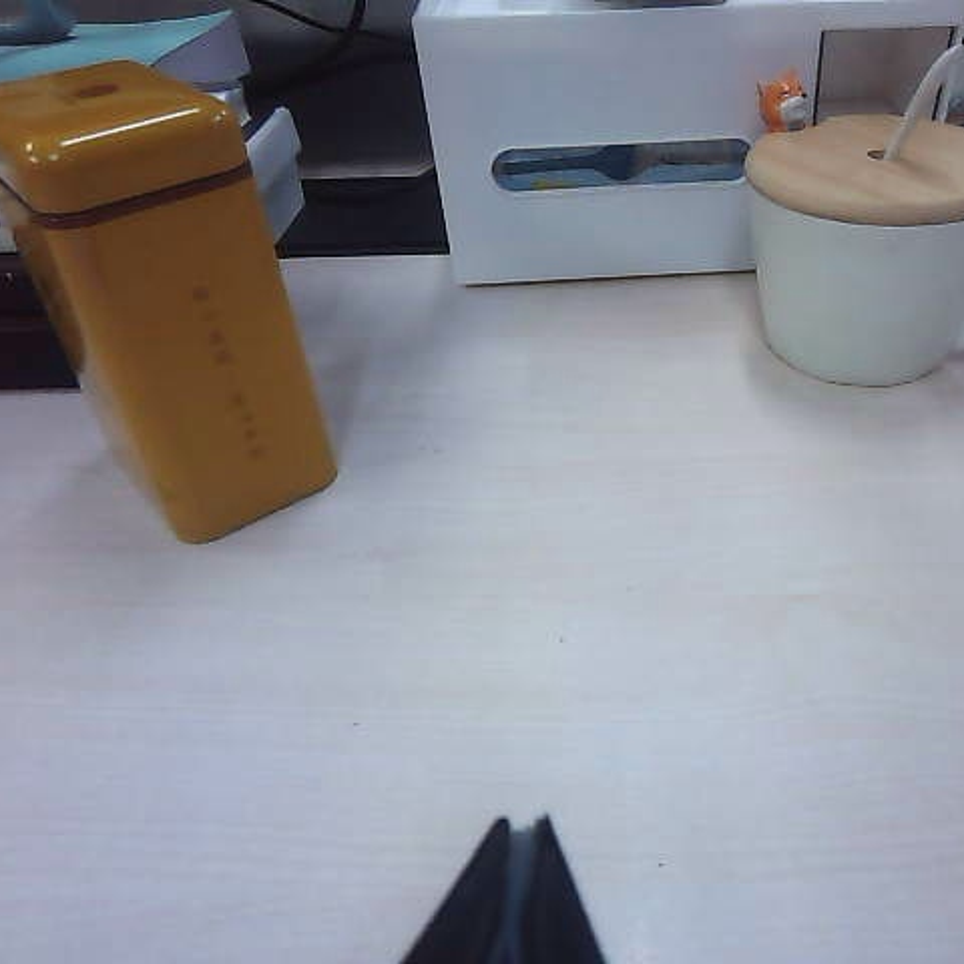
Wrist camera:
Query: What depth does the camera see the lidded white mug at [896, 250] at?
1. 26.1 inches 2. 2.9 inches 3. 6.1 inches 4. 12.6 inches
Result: 4
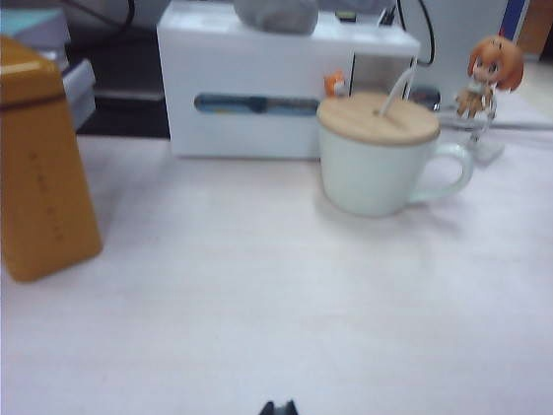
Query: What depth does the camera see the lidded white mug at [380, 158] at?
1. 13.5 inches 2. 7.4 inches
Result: 1
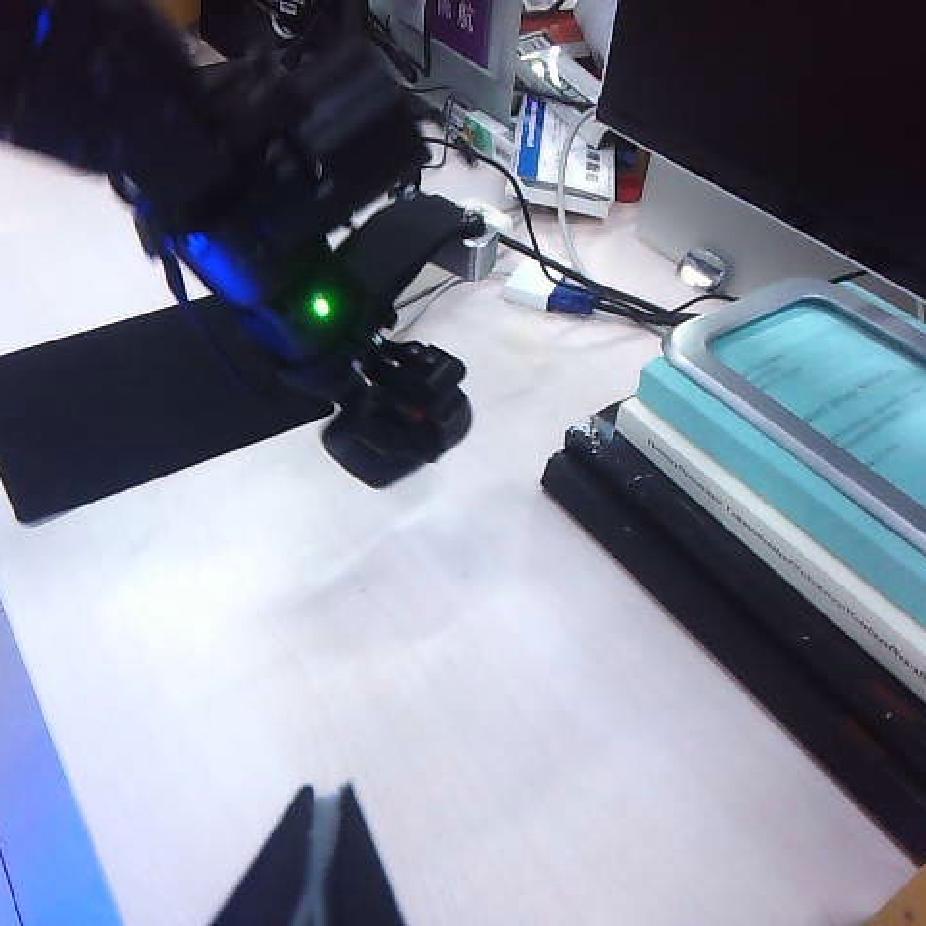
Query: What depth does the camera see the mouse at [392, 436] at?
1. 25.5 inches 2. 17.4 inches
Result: 2
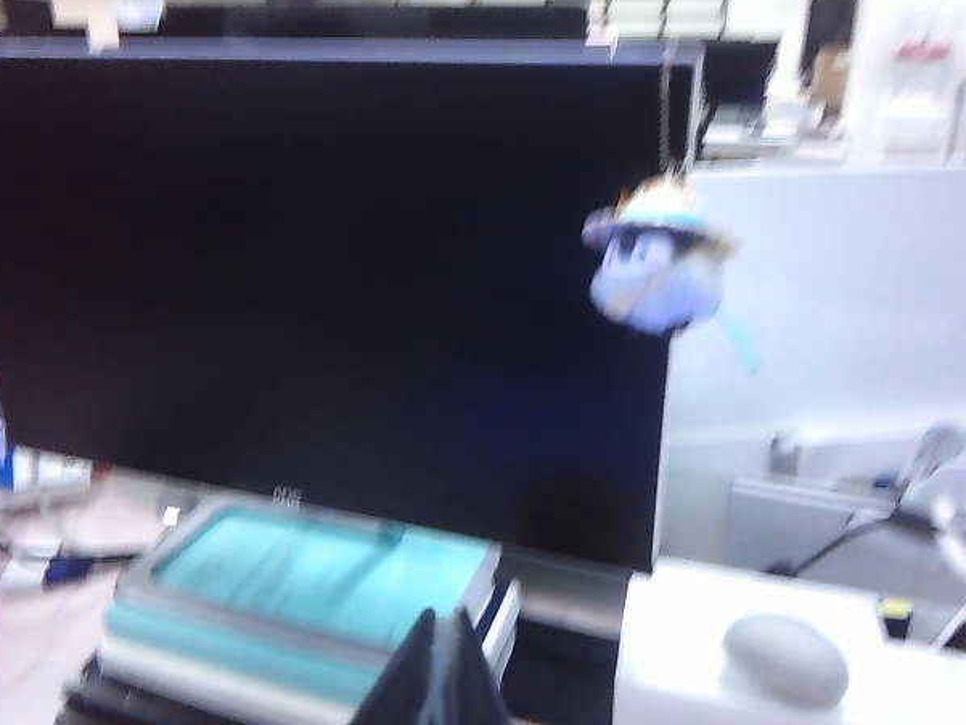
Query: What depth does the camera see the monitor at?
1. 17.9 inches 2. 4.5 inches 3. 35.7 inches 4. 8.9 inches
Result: 1
